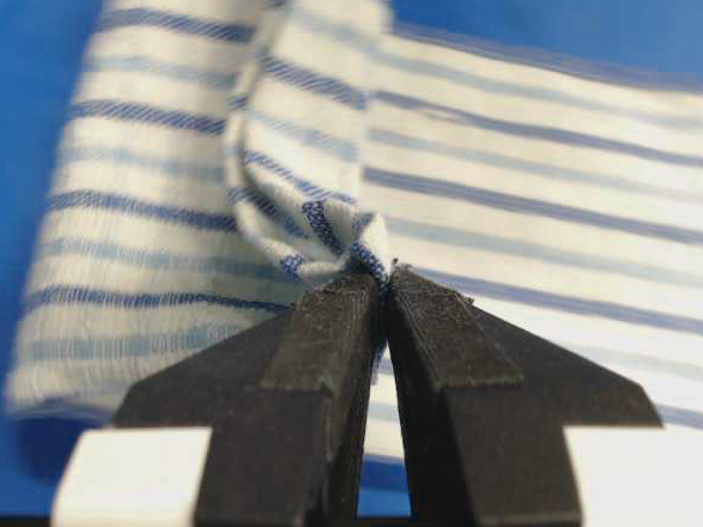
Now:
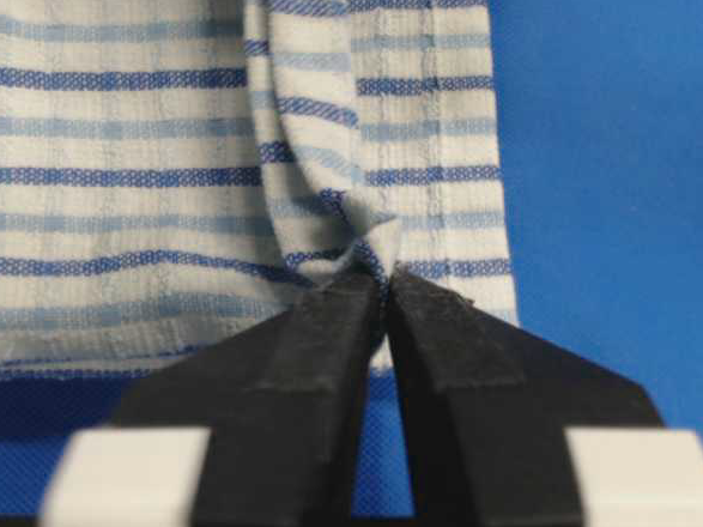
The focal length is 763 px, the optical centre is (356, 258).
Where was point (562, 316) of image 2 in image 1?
out of view
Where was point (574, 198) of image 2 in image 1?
out of view
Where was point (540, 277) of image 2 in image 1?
out of view
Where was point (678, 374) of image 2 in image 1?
out of view
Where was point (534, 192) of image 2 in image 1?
out of view
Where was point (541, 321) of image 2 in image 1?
out of view
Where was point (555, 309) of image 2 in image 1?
out of view
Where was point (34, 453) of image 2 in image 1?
out of view
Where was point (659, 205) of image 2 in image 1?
out of view
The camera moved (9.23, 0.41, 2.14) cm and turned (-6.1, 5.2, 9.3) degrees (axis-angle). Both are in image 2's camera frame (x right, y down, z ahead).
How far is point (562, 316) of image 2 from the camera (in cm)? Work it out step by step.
Match in image 1: out of view, so can't triangulate
Depth: about 20.3 cm
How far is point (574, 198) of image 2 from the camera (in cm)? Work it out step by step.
Match in image 1: out of view, so can't triangulate
Depth: about 21.4 cm
